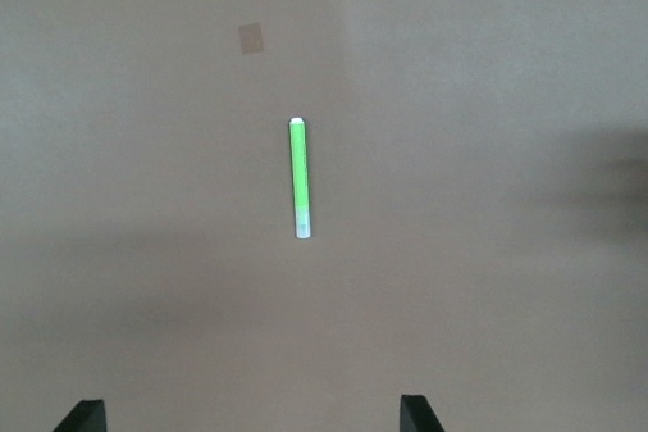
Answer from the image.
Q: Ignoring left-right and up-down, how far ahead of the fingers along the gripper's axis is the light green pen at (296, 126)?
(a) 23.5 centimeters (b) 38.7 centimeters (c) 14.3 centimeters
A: (b)
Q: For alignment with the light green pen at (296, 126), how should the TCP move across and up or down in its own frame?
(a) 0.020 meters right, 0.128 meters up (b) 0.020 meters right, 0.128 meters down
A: (a)
